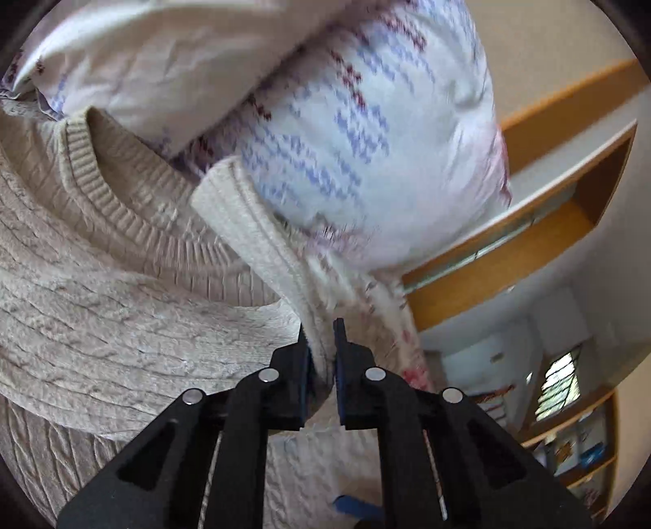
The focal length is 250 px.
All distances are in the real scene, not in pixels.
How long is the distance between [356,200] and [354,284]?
0.135 m

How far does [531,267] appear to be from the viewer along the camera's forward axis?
120.2cm

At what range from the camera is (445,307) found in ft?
4.880

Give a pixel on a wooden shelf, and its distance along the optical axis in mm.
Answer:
(528, 244), 1248 mm

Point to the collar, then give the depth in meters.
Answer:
(122,195), 0.123 meters

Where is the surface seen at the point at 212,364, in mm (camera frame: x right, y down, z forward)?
(-62, 55, 121)

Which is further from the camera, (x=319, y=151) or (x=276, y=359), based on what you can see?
(x=319, y=151)

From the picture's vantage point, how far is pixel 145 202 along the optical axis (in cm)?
14.0

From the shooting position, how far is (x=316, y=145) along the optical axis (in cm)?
22.1

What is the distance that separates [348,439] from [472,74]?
426 millimetres

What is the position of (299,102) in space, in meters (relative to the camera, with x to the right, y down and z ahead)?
(-0.022, -0.148, 0.192)

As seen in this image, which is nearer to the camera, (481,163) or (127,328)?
(127,328)

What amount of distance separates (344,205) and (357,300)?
14.0 centimetres

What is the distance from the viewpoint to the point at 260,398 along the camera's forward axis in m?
0.065

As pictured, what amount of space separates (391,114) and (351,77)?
0.055 metres

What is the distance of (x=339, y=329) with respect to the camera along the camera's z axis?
0.345 feet

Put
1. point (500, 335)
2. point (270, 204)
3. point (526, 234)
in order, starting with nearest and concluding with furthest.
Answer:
point (270, 204) < point (526, 234) < point (500, 335)

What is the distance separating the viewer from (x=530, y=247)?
123.4 centimetres

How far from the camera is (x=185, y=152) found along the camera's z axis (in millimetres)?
184
